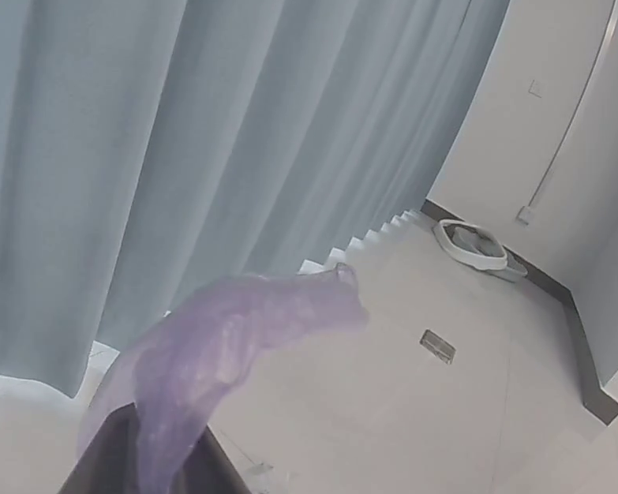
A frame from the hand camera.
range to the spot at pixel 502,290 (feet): 6.8
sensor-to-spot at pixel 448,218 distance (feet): 8.3
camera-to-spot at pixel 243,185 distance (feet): 2.4
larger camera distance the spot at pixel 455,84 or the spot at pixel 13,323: spot at pixel 455,84
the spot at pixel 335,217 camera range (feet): 4.2
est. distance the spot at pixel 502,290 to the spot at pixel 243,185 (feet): 5.8
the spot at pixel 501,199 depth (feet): 7.9
